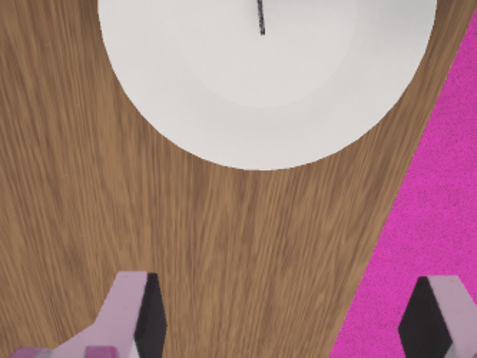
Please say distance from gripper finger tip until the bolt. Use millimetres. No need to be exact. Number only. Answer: 269
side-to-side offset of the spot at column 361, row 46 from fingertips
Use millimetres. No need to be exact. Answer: right by 76
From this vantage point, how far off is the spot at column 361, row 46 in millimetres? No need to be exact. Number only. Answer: 336
